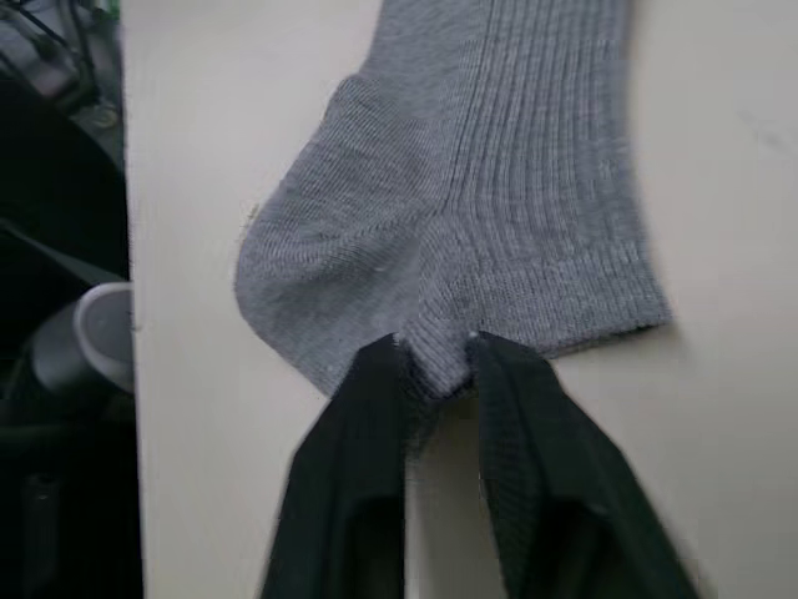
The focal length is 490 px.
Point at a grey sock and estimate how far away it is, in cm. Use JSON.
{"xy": [455, 200], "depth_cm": 11.9}
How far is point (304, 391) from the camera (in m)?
0.11
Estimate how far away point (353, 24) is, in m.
0.16
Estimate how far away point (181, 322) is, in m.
0.13
